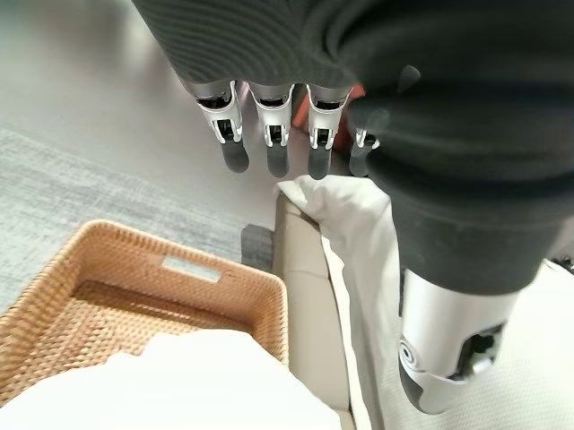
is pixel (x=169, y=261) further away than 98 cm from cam No
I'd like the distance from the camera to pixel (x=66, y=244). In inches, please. ~12.5 in
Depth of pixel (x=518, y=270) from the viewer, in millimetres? ~62 mm
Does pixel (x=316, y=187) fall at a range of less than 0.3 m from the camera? No
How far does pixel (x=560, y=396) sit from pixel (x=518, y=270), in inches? ~10.6 in
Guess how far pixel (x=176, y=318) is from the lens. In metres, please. ~0.433 m
